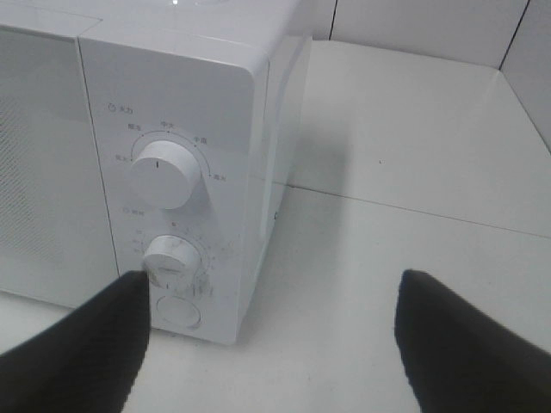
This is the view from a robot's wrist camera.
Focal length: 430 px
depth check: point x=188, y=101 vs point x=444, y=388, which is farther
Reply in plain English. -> It's point x=188, y=101.
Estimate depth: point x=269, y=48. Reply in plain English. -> That's 0.246 m.
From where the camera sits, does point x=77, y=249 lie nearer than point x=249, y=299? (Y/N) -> Y
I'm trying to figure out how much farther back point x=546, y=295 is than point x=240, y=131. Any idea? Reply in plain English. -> Roughly 0.223 m.
